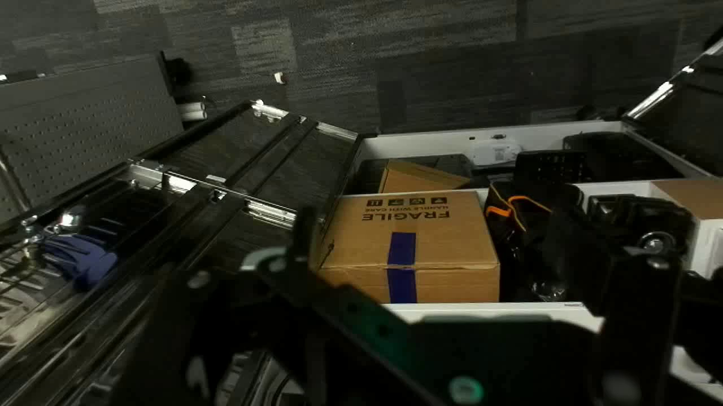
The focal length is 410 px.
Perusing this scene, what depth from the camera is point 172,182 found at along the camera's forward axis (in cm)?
84.2

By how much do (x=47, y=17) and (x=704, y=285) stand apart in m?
2.221

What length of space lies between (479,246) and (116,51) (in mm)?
1680

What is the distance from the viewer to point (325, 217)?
2.894 feet

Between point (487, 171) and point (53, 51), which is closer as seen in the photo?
point (487, 171)

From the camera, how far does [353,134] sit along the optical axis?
4.706 feet

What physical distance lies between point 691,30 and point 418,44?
85.4 centimetres

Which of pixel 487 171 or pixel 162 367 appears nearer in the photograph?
pixel 162 367

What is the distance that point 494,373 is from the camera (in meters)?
0.079

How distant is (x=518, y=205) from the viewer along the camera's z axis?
2.831 feet

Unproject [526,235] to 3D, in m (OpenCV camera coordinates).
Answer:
(0.303, 0.057, 0.766)

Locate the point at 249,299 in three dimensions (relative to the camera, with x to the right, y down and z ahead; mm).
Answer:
(-30, 25, 111)

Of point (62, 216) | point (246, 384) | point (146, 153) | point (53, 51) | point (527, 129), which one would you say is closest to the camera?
point (246, 384)

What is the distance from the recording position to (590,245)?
13.1cm

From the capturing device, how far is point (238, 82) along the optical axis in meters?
1.653

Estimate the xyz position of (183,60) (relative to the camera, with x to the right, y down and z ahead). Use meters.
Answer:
(-0.716, -0.575, 1.655)

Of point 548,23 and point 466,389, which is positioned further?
point 548,23

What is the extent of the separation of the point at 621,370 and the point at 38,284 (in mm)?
667

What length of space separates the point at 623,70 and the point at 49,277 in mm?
1621

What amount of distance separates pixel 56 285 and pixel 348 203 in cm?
60.9

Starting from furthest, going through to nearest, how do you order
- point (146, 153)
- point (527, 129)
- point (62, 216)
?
point (527, 129), point (146, 153), point (62, 216)

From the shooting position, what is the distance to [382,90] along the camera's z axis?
1547mm

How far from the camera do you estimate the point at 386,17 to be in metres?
1.451
